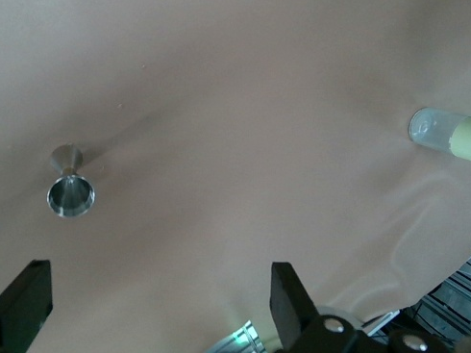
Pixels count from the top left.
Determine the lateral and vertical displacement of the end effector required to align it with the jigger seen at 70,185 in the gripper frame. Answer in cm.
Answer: 12.6 cm to the left, then 3.1 cm down.
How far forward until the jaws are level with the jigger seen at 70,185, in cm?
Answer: About 27.0 cm.
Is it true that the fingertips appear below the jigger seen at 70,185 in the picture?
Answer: Yes.
